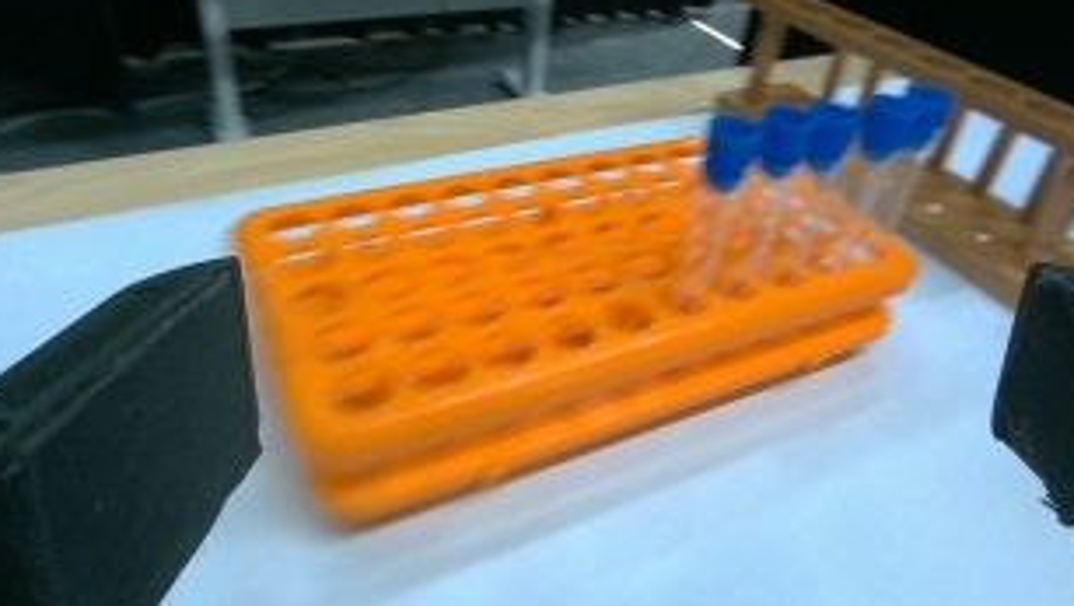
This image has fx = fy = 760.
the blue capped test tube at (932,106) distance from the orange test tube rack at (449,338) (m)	0.18
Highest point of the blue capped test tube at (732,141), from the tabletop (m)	0.11
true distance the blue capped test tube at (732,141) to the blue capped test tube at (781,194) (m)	0.03
